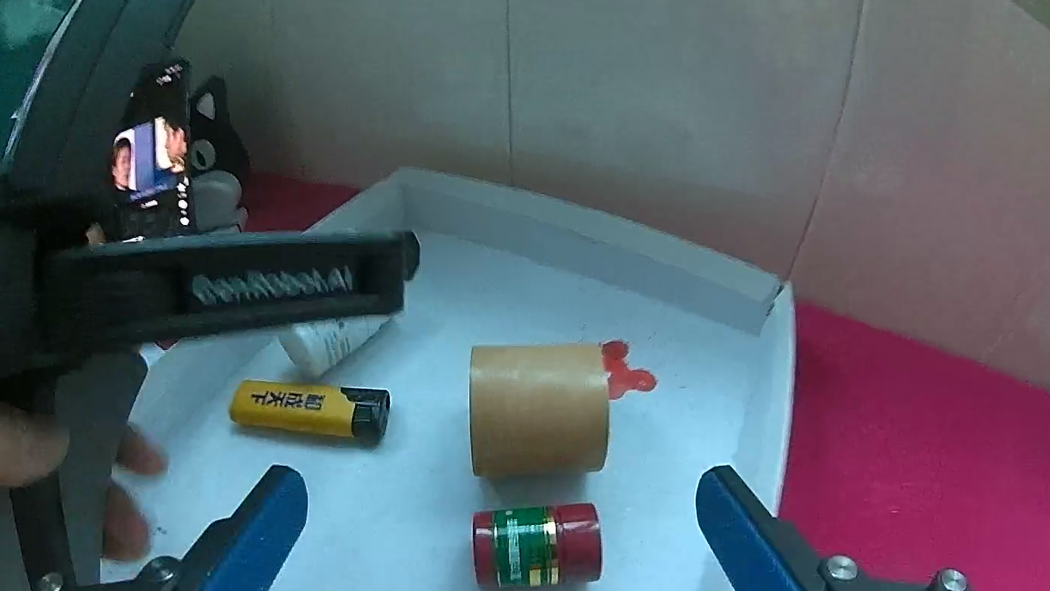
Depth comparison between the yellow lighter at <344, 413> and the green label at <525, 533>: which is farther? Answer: Between the yellow lighter at <344, 413> and the green label at <525, 533>, the more distant from the lens is the yellow lighter.
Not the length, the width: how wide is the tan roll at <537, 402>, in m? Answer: The width across the tan roll at <537, 402> works out to 0.047 metres.
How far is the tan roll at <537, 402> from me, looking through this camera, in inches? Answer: In camera coordinates, the tan roll at <537, 402> has a depth of 6.1 inches.
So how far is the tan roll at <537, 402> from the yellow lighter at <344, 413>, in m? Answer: As the crow flies, the tan roll at <537, 402> to the yellow lighter at <344, 413> is 0.090 metres.
